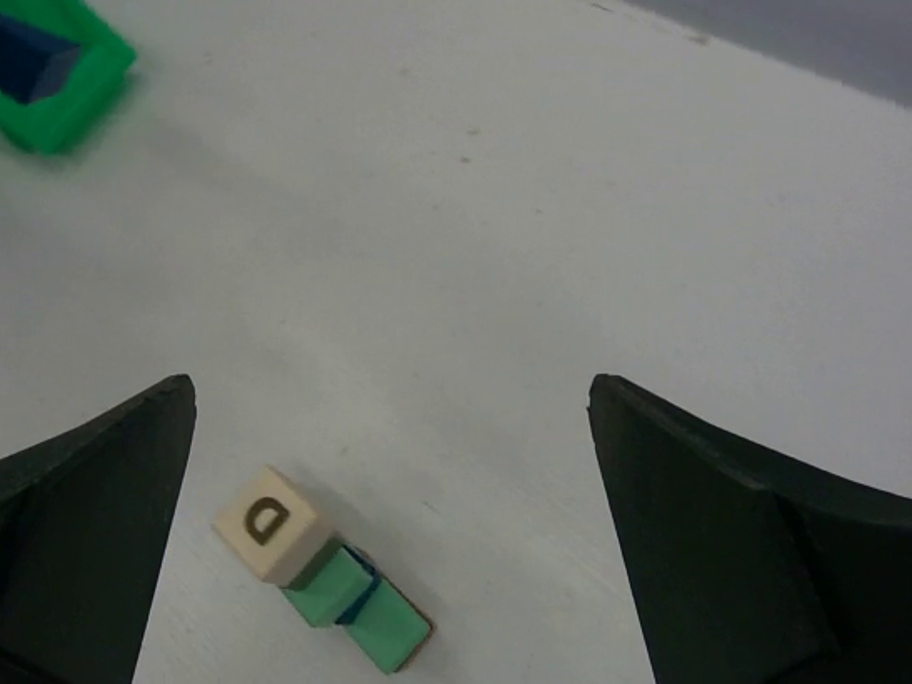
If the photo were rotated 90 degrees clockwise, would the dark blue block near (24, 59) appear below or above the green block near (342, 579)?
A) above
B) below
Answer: A)
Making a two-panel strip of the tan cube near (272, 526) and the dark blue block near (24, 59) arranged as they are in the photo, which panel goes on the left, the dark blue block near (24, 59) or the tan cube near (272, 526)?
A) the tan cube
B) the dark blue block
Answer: B)
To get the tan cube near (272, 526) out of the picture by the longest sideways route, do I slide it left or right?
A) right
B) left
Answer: A)
